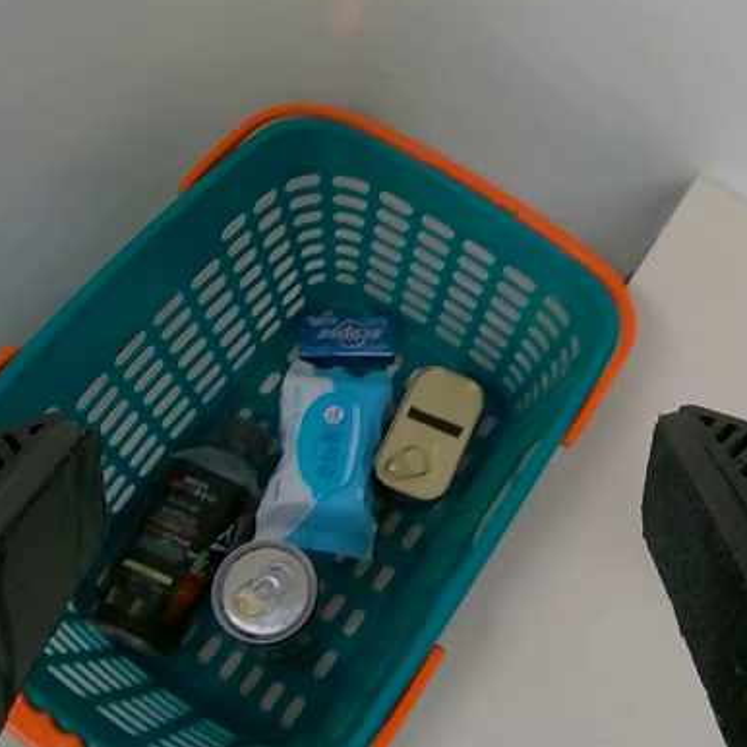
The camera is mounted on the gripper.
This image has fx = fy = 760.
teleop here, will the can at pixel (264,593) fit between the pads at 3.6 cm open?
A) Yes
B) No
B
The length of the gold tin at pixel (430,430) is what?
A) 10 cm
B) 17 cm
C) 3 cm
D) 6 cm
A
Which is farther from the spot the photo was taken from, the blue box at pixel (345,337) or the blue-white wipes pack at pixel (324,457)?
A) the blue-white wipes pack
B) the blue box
B
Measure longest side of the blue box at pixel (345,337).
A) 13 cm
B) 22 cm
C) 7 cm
C
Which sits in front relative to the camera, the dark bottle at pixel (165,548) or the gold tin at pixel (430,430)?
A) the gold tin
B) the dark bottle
B
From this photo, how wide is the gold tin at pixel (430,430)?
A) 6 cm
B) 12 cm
A
